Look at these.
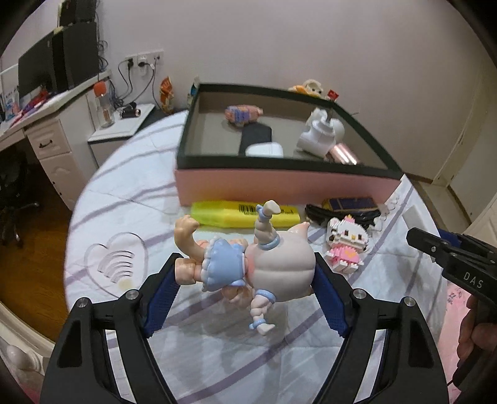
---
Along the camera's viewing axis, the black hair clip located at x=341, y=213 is 18.8 centimeters out.
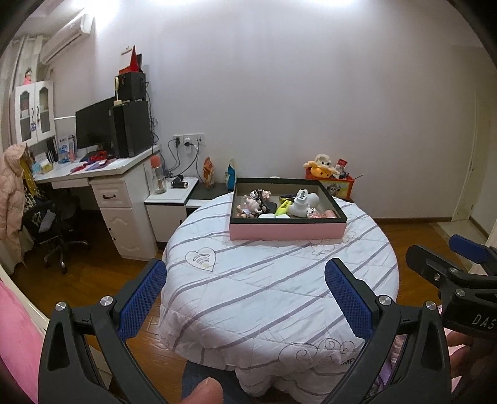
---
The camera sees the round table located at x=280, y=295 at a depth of 30.3 centimeters.
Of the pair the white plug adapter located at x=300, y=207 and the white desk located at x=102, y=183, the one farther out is the white desk.
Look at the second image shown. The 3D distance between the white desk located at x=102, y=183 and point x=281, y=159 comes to 126.0 centimeters.
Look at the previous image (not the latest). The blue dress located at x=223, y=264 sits 9.1 centimeters from the camera.
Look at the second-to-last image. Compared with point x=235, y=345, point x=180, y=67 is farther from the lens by 74.8 centimeters.
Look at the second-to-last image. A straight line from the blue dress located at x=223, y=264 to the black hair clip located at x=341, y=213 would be 15.3 centimeters long.
